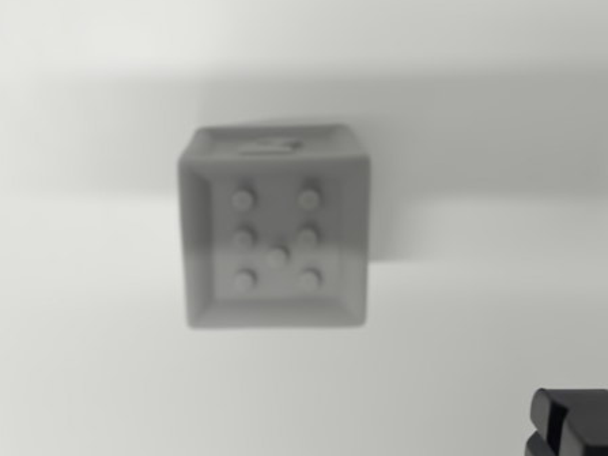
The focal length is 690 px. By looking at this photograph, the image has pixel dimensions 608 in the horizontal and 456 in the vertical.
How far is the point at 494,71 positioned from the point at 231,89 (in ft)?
0.30

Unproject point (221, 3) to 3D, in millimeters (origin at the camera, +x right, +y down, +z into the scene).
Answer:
(-28, -76, 231)

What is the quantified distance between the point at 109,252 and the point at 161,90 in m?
0.06

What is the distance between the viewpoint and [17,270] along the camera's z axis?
0.839 ft

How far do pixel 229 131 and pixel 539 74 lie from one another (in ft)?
0.36

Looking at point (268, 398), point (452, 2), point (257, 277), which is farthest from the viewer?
point (268, 398)

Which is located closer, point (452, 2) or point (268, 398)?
point (452, 2)

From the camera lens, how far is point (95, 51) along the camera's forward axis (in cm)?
23.3

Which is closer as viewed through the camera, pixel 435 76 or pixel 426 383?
pixel 435 76

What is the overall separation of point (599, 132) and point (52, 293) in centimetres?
20.8

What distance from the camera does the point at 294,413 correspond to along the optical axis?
0.28 metres

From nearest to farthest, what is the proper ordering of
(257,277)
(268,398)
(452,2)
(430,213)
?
(257,277), (452,2), (430,213), (268,398)

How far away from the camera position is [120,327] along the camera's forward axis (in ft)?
0.87

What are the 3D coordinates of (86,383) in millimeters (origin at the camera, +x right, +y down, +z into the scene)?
(-86, 61, 271)

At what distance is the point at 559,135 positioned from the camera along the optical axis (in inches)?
9.75

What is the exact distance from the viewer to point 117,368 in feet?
0.88

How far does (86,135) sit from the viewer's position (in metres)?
0.24

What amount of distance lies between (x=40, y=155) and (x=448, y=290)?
0.519 feet

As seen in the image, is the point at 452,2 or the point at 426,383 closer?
the point at 452,2

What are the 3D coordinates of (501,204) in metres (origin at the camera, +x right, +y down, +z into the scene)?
(0.071, -0.008, 0.255)

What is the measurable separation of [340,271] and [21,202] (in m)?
0.12

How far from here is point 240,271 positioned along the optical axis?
0.20 metres

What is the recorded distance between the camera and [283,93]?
240 mm
